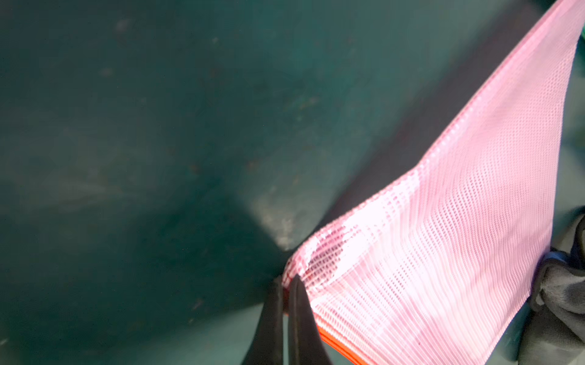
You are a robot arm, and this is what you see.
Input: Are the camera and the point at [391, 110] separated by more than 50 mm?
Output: Yes
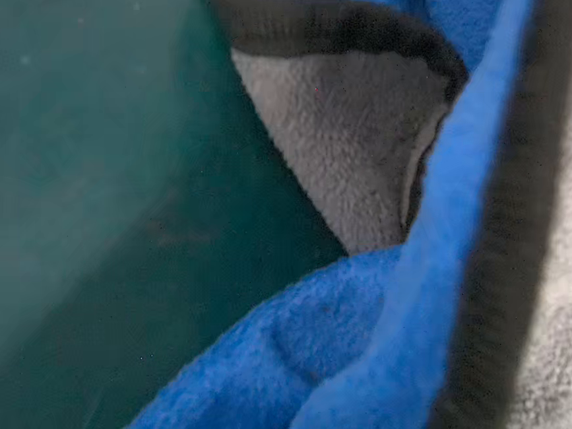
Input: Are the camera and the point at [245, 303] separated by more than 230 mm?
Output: No
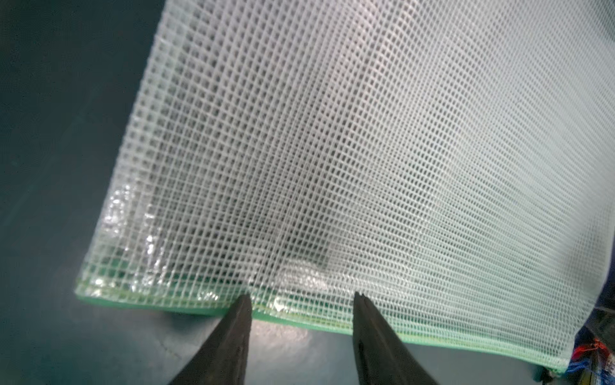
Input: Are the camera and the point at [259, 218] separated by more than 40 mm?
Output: Yes
